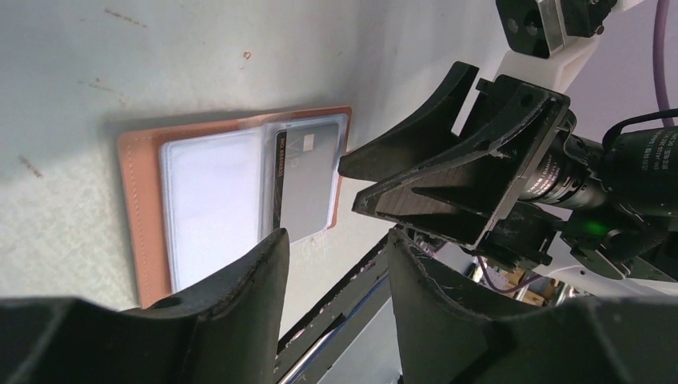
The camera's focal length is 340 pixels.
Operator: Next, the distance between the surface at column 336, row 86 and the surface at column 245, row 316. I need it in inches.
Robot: 7.7 in
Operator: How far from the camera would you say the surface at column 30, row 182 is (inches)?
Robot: 5.1 in
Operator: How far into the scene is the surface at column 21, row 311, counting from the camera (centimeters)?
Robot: 3.3 cm
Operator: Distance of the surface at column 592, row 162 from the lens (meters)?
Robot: 0.236 m
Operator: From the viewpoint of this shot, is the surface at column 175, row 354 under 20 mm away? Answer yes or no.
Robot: no
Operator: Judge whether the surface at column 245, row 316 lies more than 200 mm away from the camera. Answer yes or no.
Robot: no
